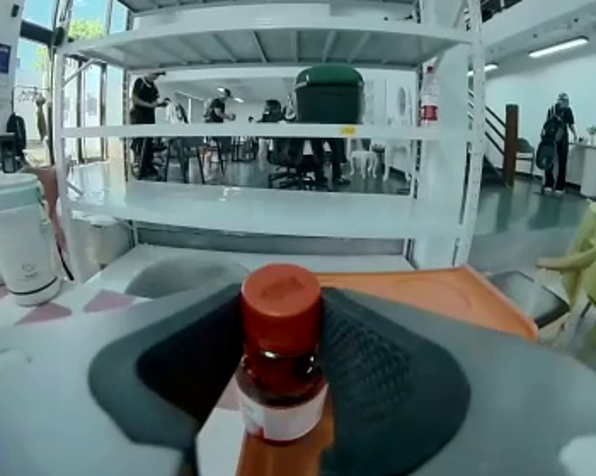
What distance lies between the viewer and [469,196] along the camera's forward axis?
3.298 ft

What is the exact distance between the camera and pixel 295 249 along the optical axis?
1.88 m

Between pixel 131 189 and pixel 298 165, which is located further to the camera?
pixel 298 165

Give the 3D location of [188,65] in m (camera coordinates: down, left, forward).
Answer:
(-1.026, 0.684, 1.244)

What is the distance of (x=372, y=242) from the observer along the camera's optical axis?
5.962ft

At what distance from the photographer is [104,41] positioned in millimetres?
723

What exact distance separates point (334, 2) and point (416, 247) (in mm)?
1672

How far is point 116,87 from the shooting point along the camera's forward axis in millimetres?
5040

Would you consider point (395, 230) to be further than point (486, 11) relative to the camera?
No

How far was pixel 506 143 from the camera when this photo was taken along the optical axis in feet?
10.32

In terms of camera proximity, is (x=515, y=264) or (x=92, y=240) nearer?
(x=92, y=240)

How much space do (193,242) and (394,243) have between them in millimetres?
1440

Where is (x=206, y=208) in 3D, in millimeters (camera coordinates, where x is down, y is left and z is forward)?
(-132, 440, 1200)

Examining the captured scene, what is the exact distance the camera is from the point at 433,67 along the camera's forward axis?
99.0 centimetres

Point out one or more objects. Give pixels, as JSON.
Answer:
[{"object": "red cap", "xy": [280, 315]}, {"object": "small bottle", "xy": [281, 371]}]

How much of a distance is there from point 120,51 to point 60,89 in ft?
1.17

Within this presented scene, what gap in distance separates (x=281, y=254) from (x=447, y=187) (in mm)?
1181

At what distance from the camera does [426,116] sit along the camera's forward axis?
1.07 meters
